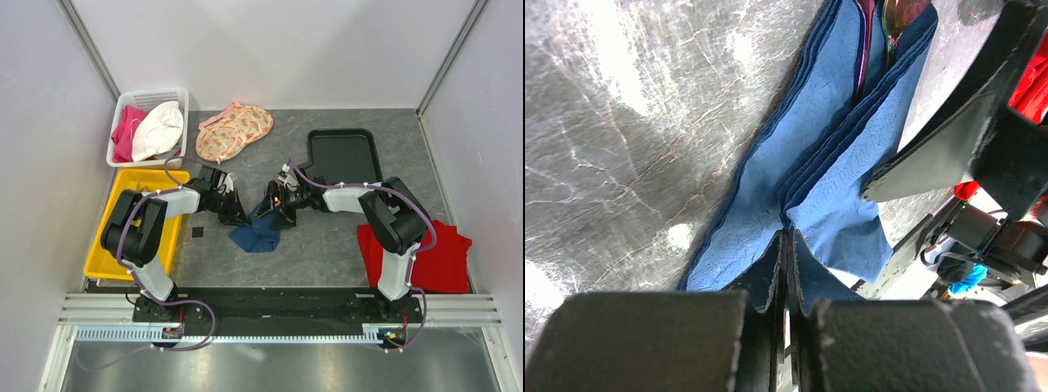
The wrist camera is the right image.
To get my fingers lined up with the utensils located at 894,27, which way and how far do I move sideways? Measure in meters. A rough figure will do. right by 0.05 m
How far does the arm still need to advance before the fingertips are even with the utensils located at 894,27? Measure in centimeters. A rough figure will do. approx. 7 cm
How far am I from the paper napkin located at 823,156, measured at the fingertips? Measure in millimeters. approx. 41 mm
